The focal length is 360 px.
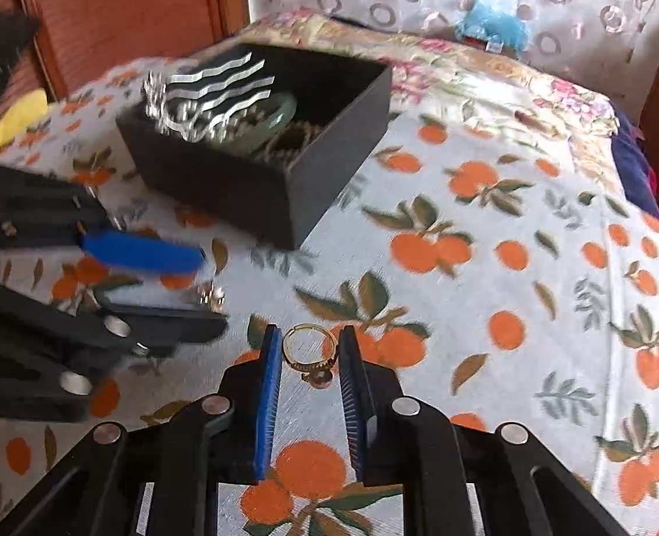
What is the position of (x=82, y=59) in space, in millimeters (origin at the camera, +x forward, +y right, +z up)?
(671, -667, 560)

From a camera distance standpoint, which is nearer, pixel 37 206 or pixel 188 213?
pixel 37 206

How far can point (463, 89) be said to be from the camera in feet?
2.932

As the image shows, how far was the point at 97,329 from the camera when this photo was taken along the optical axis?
9.8cm

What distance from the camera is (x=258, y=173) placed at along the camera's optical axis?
0.482ft

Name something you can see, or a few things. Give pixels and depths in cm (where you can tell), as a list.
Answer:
- floral bedspread (485, 72): 97.0 cm
- gold ring (308, 349)
- black jewelry box (266, 183): 15.0 cm

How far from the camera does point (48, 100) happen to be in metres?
0.649

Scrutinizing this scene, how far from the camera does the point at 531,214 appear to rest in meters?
0.202

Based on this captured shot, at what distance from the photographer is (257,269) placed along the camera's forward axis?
0.181 metres

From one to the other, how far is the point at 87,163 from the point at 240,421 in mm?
274

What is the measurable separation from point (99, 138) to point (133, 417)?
10.01 inches

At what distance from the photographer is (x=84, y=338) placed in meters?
0.092

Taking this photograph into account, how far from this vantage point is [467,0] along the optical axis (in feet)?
4.516

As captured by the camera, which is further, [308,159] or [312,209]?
[312,209]

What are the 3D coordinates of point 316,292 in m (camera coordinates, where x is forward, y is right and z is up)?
(0.173, -0.006, -0.012)

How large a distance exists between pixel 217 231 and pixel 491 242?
0.514 ft

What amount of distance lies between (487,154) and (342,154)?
0.121 meters
